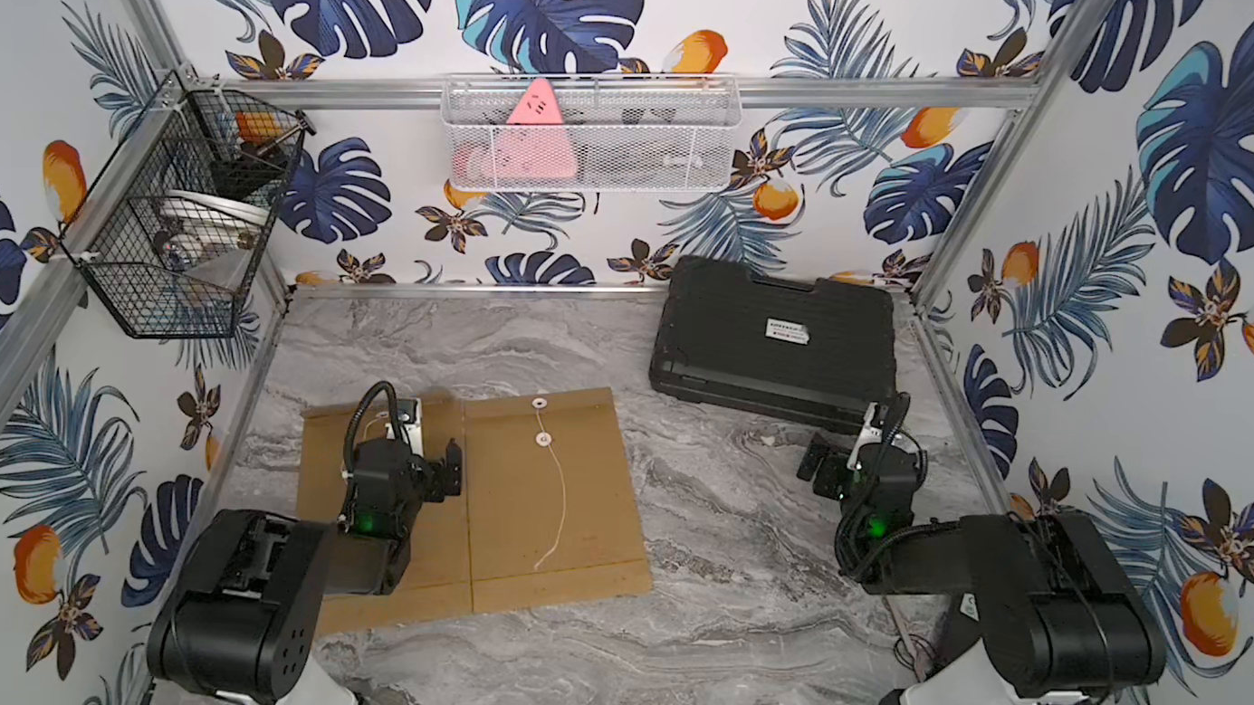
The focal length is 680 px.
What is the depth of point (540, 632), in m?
0.861
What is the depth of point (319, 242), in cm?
121.8
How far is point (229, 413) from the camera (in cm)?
112.8
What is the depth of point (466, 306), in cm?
121.8
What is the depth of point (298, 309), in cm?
123.4
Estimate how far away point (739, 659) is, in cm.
84.2
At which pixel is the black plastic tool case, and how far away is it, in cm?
(826, 350), 107.2 cm
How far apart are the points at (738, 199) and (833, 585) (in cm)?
61.7
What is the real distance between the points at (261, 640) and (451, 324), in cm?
78.3
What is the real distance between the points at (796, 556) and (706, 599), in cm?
14.4
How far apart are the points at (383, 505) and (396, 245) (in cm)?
61.3
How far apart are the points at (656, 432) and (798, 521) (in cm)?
24.0
